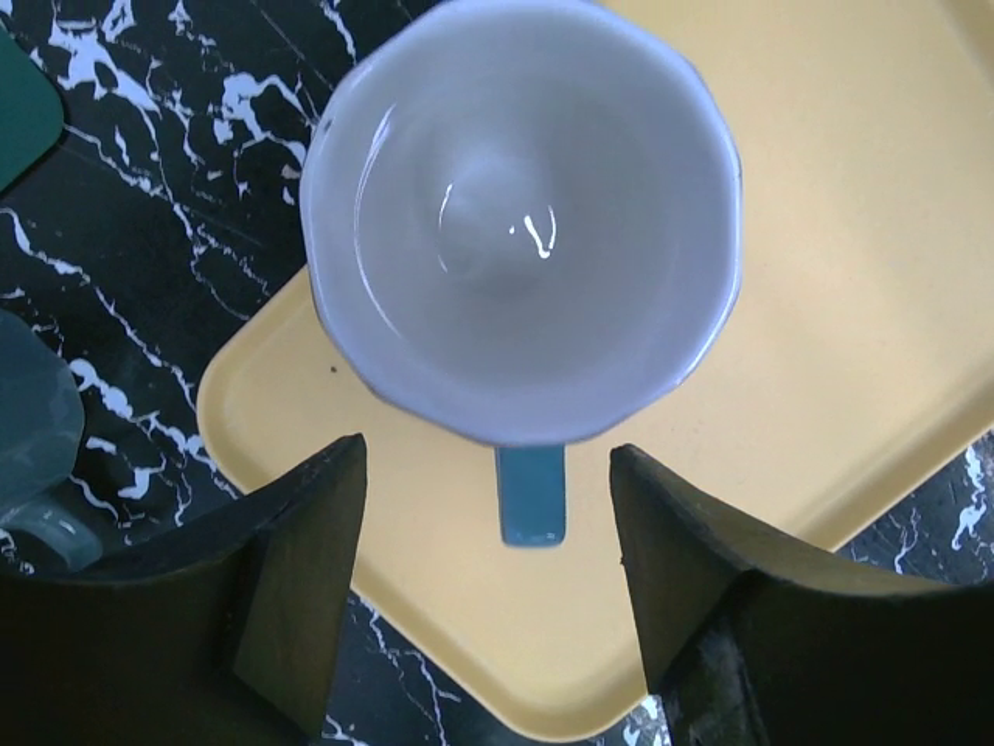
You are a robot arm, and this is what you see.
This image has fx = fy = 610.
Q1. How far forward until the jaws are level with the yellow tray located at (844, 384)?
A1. Approximately 71 mm.

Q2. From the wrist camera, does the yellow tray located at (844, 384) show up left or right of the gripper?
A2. Right for the yellow tray located at (844, 384).

